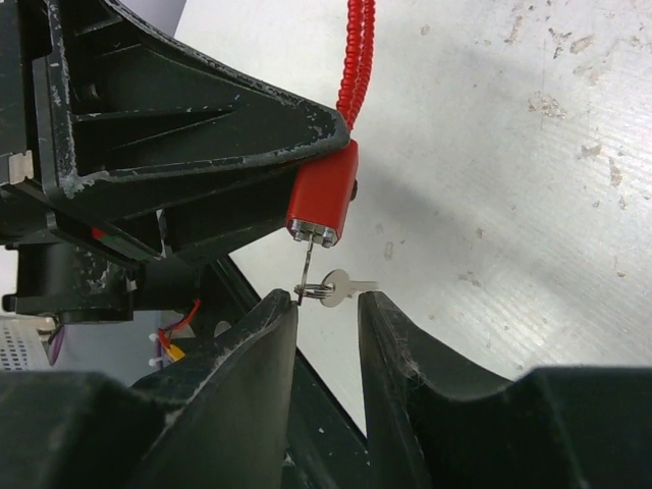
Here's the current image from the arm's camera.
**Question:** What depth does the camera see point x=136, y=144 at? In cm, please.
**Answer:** approximately 14.0 cm

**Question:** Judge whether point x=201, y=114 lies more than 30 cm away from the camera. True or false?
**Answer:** false

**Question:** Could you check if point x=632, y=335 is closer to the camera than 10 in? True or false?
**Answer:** true

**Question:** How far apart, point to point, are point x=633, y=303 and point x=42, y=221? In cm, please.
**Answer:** approximately 24.8 cm

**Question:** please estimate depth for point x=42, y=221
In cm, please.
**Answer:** approximately 16.7 cm

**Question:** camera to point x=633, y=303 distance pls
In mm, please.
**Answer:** approximately 193 mm

